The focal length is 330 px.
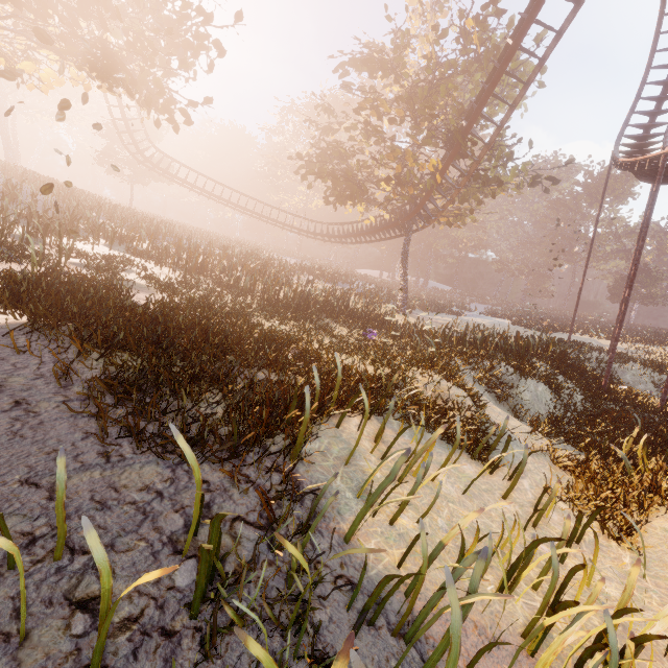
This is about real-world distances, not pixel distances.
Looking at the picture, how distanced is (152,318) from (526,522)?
7.86 meters

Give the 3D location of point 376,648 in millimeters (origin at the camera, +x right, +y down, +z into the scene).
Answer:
(300, 2230, 2367)

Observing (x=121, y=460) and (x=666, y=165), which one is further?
(x=666, y=165)

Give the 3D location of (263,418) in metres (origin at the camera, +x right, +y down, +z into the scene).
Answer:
(-0.88, 1.05, 4.18)

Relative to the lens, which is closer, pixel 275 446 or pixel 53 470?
pixel 53 470

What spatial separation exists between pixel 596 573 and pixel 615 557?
2.36ft

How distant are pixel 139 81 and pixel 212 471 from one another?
13248 millimetres

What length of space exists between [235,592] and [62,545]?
3.97 ft

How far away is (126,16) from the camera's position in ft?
30.1

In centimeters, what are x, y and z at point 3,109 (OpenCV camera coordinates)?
(-3749, -2553, 3791)

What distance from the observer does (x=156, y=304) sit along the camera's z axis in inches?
347

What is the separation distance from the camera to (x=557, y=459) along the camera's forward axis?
325 inches

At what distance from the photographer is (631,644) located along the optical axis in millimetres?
2812

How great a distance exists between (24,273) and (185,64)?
26.2ft

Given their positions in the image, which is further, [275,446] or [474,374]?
[474,374]

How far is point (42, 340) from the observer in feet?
18.0

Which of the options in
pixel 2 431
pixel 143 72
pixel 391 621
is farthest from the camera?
pixel 143 72

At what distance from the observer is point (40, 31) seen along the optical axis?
725cm

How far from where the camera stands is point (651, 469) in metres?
7.48

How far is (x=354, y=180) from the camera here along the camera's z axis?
21125mm

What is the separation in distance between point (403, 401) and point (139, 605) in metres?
5.79

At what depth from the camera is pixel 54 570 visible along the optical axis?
221 centimetres

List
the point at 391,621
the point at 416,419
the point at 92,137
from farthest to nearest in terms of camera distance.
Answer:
the point at 92,137 > the point at 416,419 > the point at 391,621
